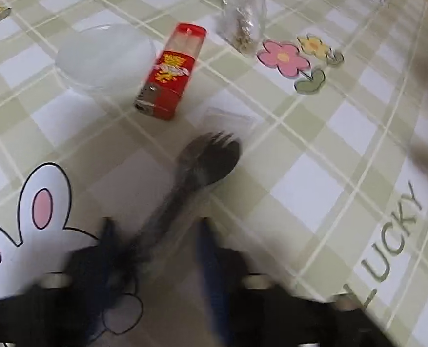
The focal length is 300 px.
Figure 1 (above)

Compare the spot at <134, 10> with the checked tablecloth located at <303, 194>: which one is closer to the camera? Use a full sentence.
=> Looking at the spot at <134, 10> and the checked tablecloth located at <303, 194>, the camera sits closer to the checked tablecloth located at <303, 194>.
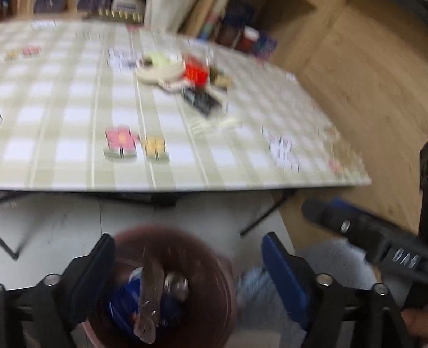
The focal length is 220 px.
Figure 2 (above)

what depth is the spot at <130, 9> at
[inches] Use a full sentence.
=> From the viewpoint of this photo, the spot at <130, 9> is 26.5 in away.
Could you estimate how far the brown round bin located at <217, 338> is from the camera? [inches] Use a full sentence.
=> The camera is separated from the brown round bin located at <217, 338> by 11.6 in.
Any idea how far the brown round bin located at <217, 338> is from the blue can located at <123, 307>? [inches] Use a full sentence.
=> The Euclidean distance from the brown round bin located at <217, 338> to the blue can located at <123, 307> measures 7.4 in.
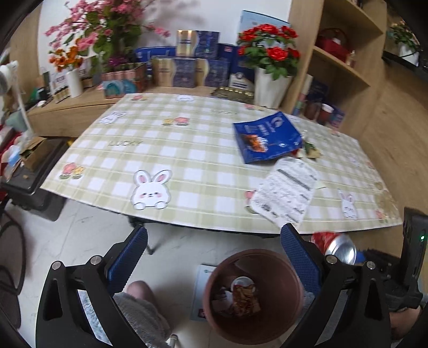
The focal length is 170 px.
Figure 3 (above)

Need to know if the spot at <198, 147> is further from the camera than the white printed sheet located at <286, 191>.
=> Yes
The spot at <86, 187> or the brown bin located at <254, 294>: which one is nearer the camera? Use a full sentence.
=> Depth-wise, of the spot at <86, 187> and the brown bin located at <254, 294>, the nearer is the spot at <86, 187>.
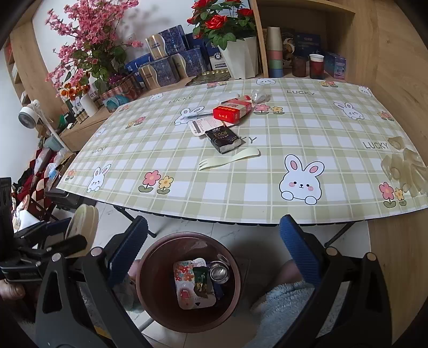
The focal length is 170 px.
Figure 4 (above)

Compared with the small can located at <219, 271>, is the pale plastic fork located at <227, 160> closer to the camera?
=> Yes
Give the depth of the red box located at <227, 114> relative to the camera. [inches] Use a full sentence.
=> From where the picture was taken, the red box located at <227, 114> is about 13.6 in away.
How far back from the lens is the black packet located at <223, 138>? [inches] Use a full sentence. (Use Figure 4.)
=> Measured from the camera, the black packet located at <223, 138> is 12.5 in away.
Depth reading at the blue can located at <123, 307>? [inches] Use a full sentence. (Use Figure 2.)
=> The estimated depth of the blue can located at <123, 307> from the camera is 13.6 in.
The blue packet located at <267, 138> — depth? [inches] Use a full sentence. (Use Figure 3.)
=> Measured from the camera, the blue packet located at <267, 138> is 15.1 in away.
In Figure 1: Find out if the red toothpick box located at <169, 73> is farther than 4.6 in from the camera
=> Yes
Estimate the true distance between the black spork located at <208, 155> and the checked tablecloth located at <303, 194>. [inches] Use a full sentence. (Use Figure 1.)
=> As the crow flies, the black spork located at <208, 155> to the checked tablecloth located at <303, 194> is 2.2 in.
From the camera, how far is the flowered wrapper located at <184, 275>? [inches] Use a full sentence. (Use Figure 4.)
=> The camera's distance to the flowered wrapper located at <184, 275> comes out to 16.7 in.
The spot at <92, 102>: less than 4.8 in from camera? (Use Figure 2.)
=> No
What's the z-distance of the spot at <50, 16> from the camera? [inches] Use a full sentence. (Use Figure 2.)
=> Relative to the camera, the spot at <50, 16> sits at a depth of 18.0 in.
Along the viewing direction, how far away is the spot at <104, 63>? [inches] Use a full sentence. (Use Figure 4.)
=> From where the picture was taken, the spot at <104, 63> is about 29.9 in away.
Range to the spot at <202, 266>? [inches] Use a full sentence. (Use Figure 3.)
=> Seen from the camera, the spot at <202, 266> lies at a depth of 23.0 in.
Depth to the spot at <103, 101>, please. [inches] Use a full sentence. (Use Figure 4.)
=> The camera sees the spot at <103, 101> at a depth of 30.6 in.
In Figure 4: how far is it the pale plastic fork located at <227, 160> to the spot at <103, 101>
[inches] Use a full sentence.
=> The real-world distance between the pale plastic fork located at <227, 160> and the spot at <103, 101> is approximately 37.3 in.
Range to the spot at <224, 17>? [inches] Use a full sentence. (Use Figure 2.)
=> The distance from the camera to the spot at <224, 17> is 32.4 in.
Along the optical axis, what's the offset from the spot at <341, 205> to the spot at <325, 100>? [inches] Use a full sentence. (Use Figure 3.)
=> Subtracting the depth of the spot at <341, 205> from that of the spot at <325, 100> gives 19.5 in.
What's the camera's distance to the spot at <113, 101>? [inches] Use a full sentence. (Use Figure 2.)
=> Along the camera's viewing axis, the spot at <113, 101> is 11.0 in out.
